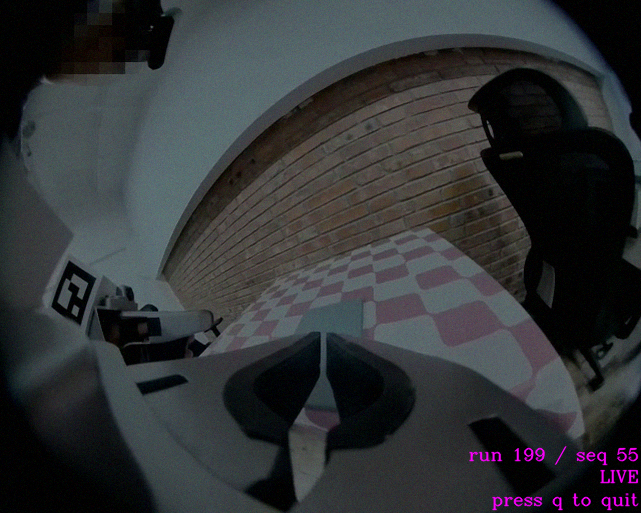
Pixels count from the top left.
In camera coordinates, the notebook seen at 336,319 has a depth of 29.7cm.
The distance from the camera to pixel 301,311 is 40.2cm.
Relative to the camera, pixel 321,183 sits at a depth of 60.6cm.
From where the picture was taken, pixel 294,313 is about 40.8cm away.
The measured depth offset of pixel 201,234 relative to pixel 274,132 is 40.8cm.
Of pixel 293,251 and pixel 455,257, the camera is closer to pixel 455,257.
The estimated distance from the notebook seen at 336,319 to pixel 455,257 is 30.3cm.
